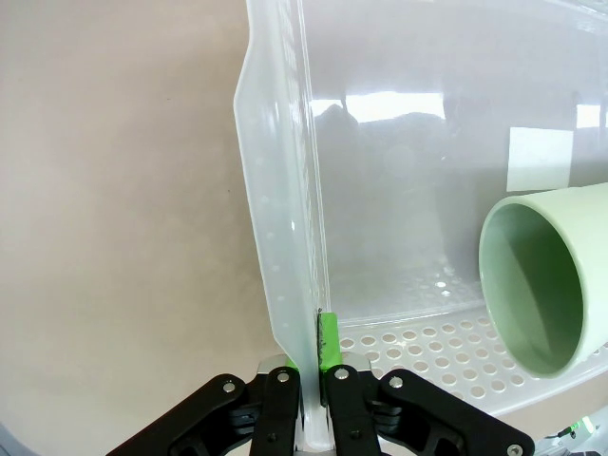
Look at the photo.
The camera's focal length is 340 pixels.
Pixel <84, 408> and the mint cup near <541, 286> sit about 35.8 centimetres from each other.
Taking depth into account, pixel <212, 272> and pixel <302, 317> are 9.3 centimetres apart.
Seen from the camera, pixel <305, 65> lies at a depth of 14.3 centimetres.
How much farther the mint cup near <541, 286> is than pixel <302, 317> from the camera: 5.9 centimetres.
